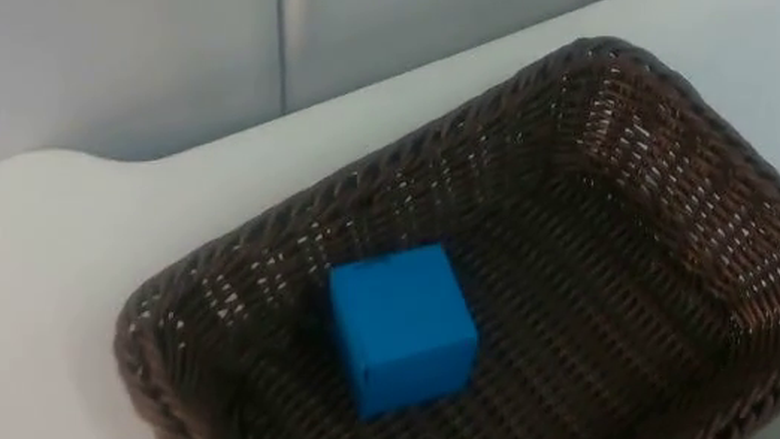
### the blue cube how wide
The blue cube: about 54 mm.

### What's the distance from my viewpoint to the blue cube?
I'd say 373 mm.

